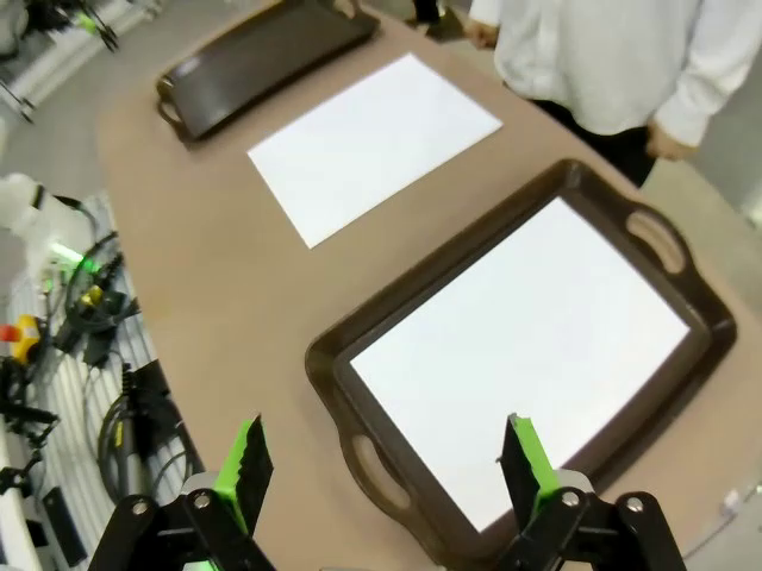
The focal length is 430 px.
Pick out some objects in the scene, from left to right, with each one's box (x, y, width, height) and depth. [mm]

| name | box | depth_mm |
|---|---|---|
| brown serving tray | [156, 0, 223, 142] | 690 |
| white paper sheet | [249, 55, 252, 192] | 557 |
| brown serving tray | [306, 161, 430, 409] | 427 |
| white paper sheet | [351, 199, 337, 332] | 416 |

